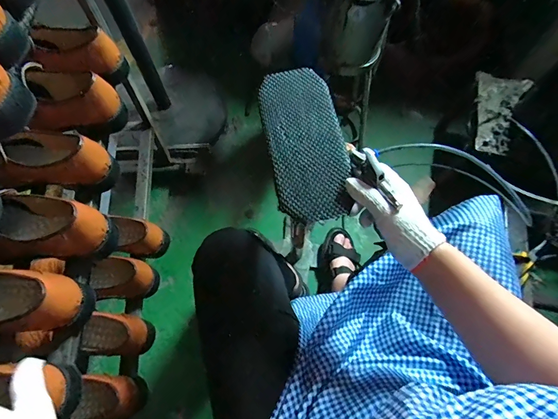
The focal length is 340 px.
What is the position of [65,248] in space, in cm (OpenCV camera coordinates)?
(-30.2, 5.6, 47.3)

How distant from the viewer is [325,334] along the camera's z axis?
20.26 inches

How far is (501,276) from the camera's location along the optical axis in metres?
0.556

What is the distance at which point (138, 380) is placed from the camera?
2.162 ft

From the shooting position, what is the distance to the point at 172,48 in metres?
1.767

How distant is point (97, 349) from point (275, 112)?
1.868ft

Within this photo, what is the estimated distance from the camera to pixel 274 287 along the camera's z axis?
568 mm

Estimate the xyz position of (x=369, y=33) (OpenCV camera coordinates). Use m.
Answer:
(0.219, -0.426, 0.811)

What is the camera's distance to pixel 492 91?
103.1cm

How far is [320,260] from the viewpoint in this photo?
1.059m

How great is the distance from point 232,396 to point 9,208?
456 mm

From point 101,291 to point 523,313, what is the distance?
0.719 m

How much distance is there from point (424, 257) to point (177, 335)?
2.743ft

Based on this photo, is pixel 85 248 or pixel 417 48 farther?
pixel 417 48

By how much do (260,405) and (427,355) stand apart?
0.874 feet

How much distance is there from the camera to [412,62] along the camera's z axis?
1.119 metres

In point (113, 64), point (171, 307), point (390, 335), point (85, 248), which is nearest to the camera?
point (85, 248)

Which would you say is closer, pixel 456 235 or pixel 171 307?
pixel 456 235

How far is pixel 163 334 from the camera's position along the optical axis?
0.994 m

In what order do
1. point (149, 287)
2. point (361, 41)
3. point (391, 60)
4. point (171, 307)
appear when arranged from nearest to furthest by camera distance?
point (149, 287) < point (361, 41) < point (171, 307) < point (391, 60)

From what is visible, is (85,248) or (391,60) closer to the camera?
(85,248)

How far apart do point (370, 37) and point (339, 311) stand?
0.670 metres

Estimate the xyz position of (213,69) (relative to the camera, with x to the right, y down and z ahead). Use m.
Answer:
(-0.335, -0.711, 1.708)
